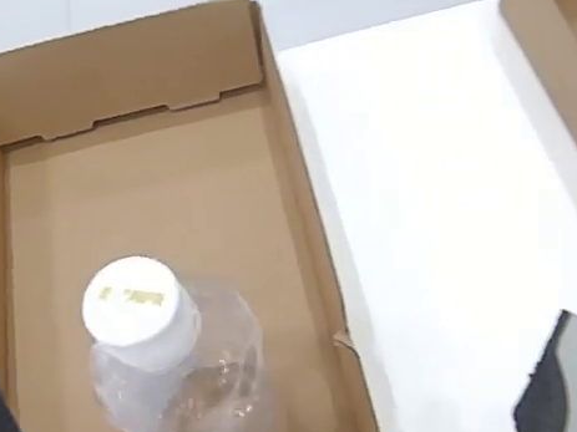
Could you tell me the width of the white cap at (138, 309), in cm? 2.8 cm
